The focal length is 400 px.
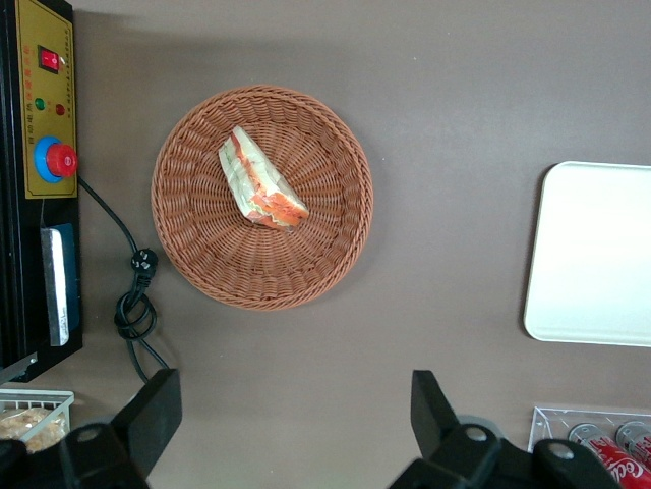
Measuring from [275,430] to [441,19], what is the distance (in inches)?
25.59

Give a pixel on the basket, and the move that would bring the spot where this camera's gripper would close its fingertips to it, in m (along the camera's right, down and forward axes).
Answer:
(336,255), offset (0.023, -0.045, 0.382)

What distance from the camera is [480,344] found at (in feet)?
1.969

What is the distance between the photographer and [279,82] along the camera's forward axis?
1.782 ft

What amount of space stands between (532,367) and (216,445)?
0.513 metres

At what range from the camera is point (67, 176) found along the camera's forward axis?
50.6cm

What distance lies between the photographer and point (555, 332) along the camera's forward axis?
1.947 ft

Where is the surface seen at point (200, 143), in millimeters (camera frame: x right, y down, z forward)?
(-173, -145, 534)

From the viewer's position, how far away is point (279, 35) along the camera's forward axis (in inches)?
21.02

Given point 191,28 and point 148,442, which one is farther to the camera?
point 191,28

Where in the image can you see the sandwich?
(260, 192)

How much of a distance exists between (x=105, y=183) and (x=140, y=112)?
11.5cm

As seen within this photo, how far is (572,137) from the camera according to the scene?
552 mm

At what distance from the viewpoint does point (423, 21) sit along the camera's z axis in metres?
0.531

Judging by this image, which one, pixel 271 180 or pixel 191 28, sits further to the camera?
pixel 191 28

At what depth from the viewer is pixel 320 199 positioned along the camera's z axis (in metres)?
0.555

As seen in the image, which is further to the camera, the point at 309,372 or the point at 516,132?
the point at 309,372

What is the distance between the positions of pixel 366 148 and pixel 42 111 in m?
0.409

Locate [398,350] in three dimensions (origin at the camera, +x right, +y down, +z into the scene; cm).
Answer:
(10.7, 15.4, 60.3)
